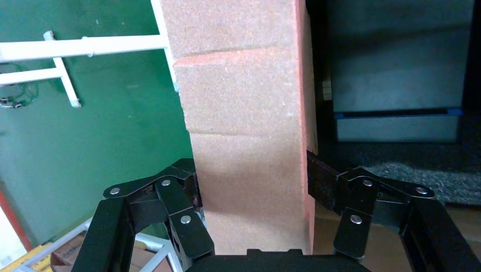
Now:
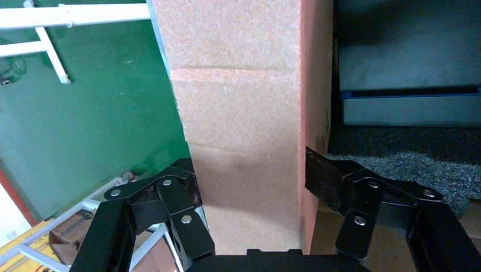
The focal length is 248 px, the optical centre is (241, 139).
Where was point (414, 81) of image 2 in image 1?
[395, 104]
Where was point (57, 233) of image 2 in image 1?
[59, 255]
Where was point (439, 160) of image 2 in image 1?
[416, 168]
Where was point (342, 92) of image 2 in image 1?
[335, 113]
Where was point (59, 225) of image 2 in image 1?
[61, 247]
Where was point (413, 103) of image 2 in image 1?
[396, 122]
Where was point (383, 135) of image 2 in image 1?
[371, 149]
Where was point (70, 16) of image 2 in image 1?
[90, 46]
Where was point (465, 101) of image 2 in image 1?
[437, 120]
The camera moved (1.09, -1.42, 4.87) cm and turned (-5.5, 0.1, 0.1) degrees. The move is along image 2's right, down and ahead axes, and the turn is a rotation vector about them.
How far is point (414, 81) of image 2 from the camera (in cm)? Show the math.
Match in image 1: (395, 104)
Lens distortion: small
Corrected for the turn = (395, 104) rotated by (5.5, -0.1, -0.1) degrees = (397, 79)
Disparity in x = 397 - 414 = -17 px
Pixels from centre = 397 - 241 = 156 px
Depth = (focal length · move right - pixels from centre · move ahead) / disparity = (248 · 1.09 - 156 · 4.87) / (-17) = (270.32 - 759.72) / (-17) = -489.4 / (-17) = 28.8 cm
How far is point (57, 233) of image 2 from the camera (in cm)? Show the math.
Match in image 1: (59, 255)
Lens distortion: small
Corrected for the turn = (59, 255) rotated by (5.5, -0.1, -0.1) degrees = (66, 228)
Disparity in x = 66 - 57 = 9 px, too small to triangulate
Estimated depth ≈ 138.9 cm
